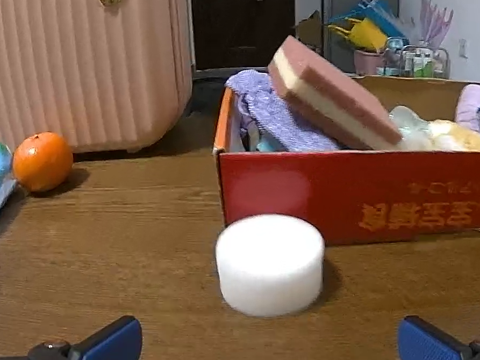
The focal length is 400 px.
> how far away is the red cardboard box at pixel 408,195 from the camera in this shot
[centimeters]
About 25.1 centimeters
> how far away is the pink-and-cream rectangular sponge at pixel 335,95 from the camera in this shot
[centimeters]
About 26.5 centimeters
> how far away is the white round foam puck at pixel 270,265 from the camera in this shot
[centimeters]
About 21.0 centimeters
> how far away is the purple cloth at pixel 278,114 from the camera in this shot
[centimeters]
About 29.1 centimeters
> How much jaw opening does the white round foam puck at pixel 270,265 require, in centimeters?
About 5.9 centimeters
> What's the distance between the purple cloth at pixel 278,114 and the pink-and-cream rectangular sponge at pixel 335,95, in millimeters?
About 47 millimeters
